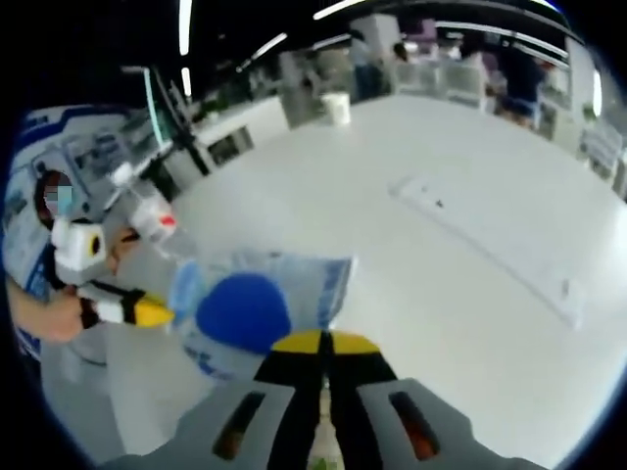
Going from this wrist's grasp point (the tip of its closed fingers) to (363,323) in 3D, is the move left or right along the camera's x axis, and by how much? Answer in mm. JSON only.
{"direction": "right", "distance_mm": 23}

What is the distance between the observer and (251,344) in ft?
0.498

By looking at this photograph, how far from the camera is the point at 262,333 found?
0.156m

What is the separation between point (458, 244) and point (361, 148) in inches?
10.61

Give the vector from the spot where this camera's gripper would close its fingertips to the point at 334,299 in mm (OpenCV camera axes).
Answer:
(-2, -5, 41)

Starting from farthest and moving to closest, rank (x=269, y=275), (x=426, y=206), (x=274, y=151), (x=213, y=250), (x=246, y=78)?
1. (x=246, y=78)
2. (x=274, y=151)
3. (x=213, y=250)
4. (x=426, y=206)
5. (x=269, y=275)

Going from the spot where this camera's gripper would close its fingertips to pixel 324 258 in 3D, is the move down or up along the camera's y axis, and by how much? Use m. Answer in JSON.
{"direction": "up", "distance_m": 0.036}

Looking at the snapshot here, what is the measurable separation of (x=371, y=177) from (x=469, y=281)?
0.203 metres

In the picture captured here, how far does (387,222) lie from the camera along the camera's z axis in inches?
9.06

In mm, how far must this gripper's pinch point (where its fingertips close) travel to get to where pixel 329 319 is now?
29

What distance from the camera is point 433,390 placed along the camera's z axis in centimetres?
10.8

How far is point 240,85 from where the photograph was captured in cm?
316.7

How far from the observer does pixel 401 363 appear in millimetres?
131

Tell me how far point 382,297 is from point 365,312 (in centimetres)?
2.1

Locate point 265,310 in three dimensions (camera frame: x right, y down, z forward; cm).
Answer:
(-5.1, 6.3, 17.1)

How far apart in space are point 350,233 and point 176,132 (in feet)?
2.139

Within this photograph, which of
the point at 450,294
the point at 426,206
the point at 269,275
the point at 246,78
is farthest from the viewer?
the point at 246,78

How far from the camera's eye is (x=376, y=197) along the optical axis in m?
0.264

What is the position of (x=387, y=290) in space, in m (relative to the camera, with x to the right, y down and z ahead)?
(0.058, 0.046, 0.177)

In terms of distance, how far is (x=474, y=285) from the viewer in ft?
0.500

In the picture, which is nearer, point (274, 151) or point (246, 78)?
point (274, 151)

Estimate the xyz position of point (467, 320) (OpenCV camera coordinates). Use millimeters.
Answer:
(122, 69, 135)

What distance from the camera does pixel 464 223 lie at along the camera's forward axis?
200mm

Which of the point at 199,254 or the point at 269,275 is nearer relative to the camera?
the point at 269,275

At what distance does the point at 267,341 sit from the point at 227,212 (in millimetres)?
254

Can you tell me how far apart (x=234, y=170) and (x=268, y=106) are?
1544 millimetres

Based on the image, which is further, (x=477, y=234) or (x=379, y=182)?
(x=379, y=182)
